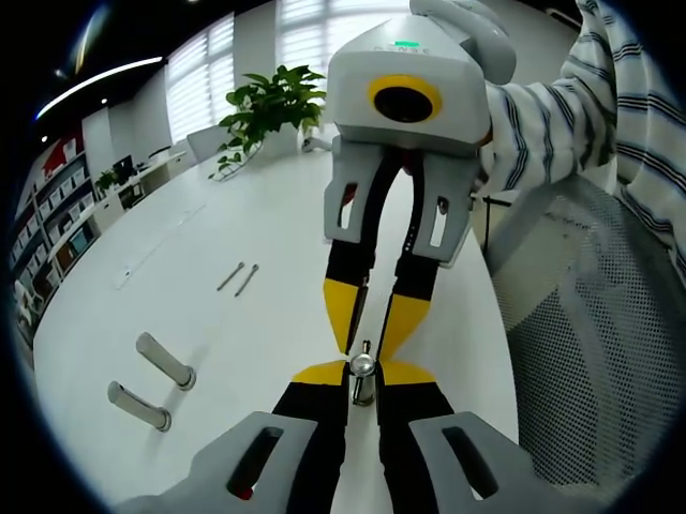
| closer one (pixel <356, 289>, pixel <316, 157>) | Pixel <356, 289>. |
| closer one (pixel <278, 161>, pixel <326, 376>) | Pixel <326, 376>. |
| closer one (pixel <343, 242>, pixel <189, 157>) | Pixel <343, 242>. |
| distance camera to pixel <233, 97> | 0.563m. |
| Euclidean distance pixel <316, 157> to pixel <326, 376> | 0.722m. |
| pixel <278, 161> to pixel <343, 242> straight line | 0.711m. |
